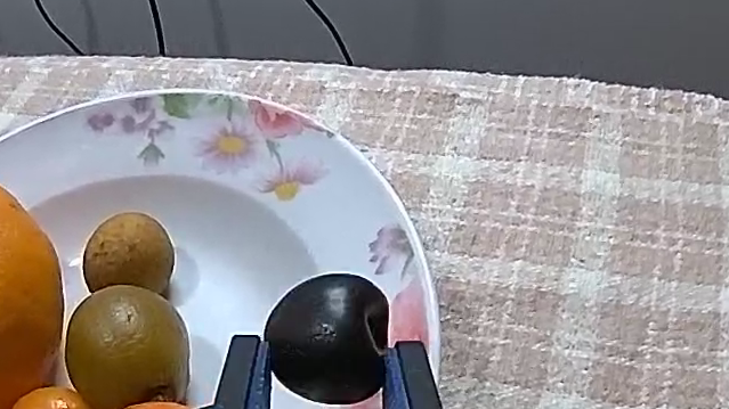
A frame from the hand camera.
* **true width of the dark fruit near (325, 335):** 22 millimeters
* **measured depth of the cloth near (712, 285):** 174 millimeters
